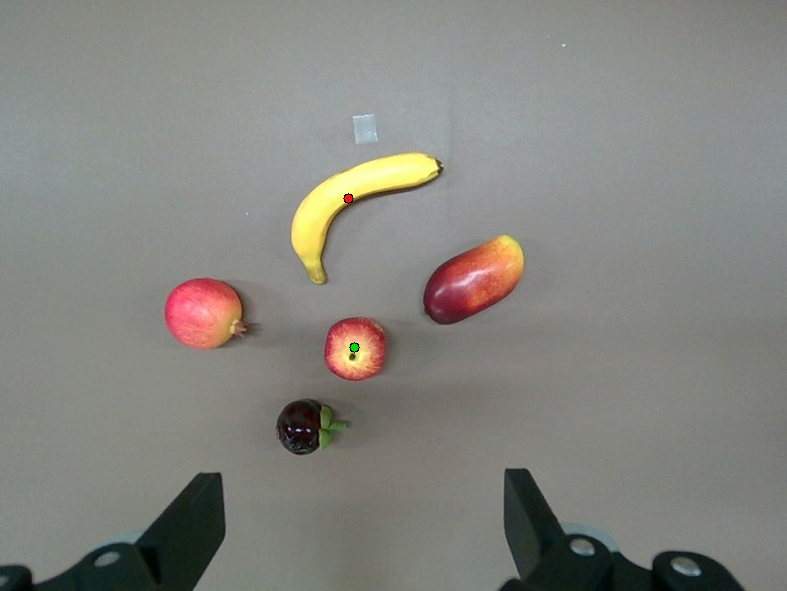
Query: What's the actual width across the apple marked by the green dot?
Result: The apple marked by the green dot measures 6.4 centimetres across.
